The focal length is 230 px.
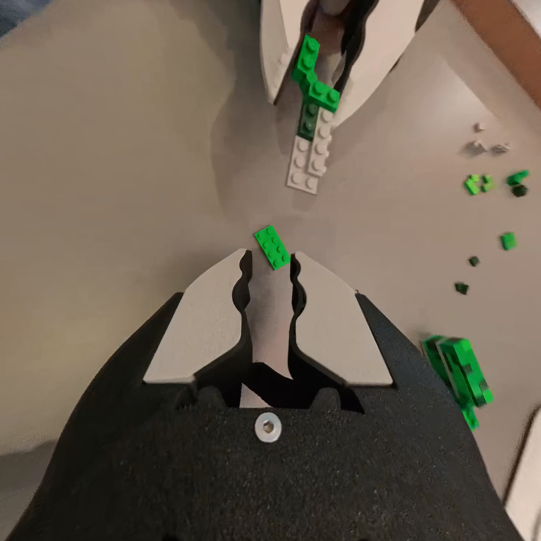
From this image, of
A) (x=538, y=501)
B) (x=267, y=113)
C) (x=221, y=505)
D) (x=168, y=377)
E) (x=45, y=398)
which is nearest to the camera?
(x=221, y=505)

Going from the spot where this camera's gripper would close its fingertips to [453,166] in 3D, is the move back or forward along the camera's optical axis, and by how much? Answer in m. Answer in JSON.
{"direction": "forward", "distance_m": 0.089}

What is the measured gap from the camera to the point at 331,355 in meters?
0.069

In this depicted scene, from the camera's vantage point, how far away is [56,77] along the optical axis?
0.489 feet

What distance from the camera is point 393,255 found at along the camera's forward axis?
207mm

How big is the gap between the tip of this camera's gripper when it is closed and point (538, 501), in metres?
0.362

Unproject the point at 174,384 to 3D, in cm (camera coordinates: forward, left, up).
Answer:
(6.2, 2.6, -3.1)

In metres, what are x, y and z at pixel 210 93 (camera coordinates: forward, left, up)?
(0.175, 0.046, 0.136)

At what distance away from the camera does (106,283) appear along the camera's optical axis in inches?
5.87

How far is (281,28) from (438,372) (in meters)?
0.260

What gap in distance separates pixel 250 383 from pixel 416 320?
158 millimetres

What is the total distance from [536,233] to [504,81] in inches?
7.00

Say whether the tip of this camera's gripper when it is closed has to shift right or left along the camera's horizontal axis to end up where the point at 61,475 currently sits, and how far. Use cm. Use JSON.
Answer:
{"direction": "left", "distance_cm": 4.2}

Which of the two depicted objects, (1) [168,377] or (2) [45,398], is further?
(2) [45,398]

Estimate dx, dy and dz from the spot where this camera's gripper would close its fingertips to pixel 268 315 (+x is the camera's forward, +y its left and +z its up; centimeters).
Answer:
(3.1, 0.2, -4.4)

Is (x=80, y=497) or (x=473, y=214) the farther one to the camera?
(x=473, y=214)

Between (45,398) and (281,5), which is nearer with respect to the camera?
(281,5)

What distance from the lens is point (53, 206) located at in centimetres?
14.4

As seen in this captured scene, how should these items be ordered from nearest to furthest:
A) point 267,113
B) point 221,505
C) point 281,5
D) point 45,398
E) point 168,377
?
point 221,505, point 168,377, point 281,5, point 45,398, point 267,113

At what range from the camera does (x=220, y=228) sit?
0.558 feet

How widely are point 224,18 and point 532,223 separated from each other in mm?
370

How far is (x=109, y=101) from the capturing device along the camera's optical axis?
15.6cm

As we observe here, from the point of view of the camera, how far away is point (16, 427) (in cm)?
13.3

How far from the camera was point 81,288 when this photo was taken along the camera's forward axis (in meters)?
0.145

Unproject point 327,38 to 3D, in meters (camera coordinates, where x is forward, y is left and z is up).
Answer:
(0.157, -0.039, 0.161)

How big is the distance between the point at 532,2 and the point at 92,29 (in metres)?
0.412

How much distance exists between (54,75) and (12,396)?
20.3cm
